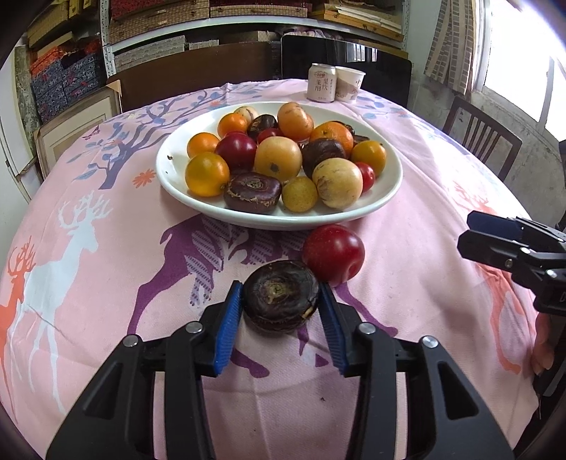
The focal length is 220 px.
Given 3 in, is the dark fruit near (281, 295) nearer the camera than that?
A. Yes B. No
B
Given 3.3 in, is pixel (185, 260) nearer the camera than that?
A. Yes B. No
B
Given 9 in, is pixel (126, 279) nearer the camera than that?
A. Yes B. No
A
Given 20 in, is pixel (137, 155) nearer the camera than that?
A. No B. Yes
B
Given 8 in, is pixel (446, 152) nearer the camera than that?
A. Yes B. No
B
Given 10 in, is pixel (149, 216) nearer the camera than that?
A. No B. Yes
B
